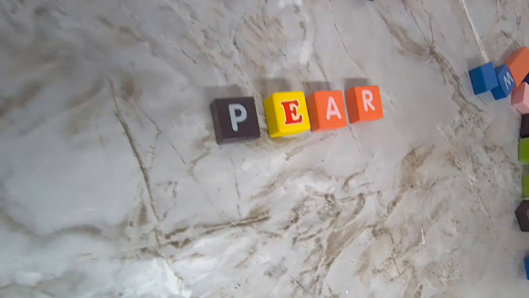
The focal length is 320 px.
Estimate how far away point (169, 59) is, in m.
0.22
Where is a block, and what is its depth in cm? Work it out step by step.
Position in the image: (236, 125)
Edges: (213, 122), (257, 116)
Span in pixels = √((257 − 213)² + (122 − 116)²) = 44 px
Physical span ≈ 3.1 cm
Distance from the camera = focal length × physical span ÷ span in pixels = 320 × 3.1 ÷ 44 = 22.5 cm
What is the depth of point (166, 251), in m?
0.22
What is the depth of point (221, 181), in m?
0.24
